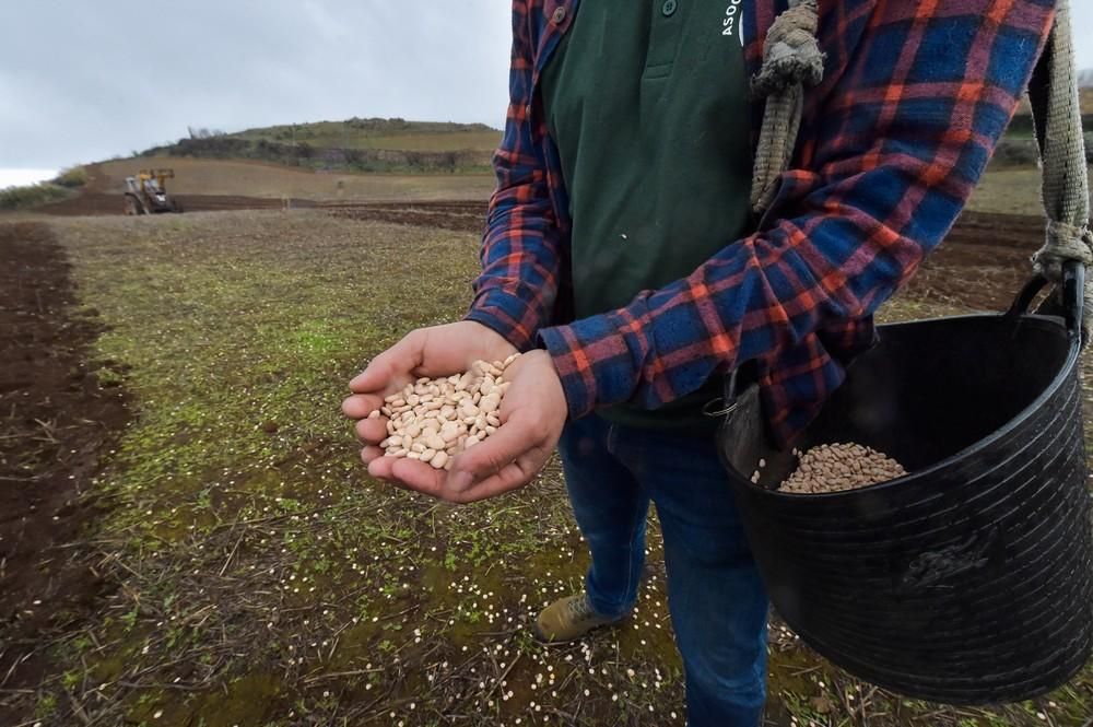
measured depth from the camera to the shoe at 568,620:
133.6 centimeters
